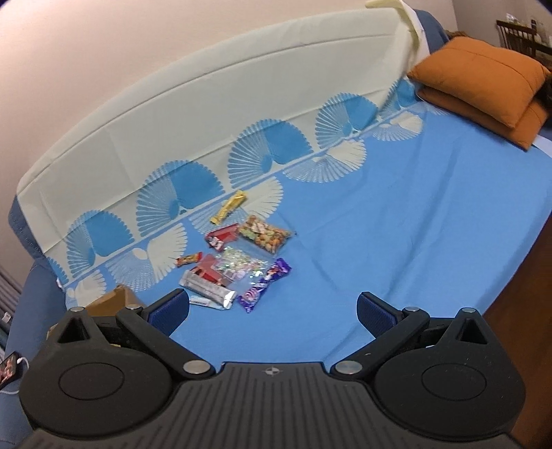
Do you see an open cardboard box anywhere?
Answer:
yes
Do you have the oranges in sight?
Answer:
no
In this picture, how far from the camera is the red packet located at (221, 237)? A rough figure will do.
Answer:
It's about 63 cm away.
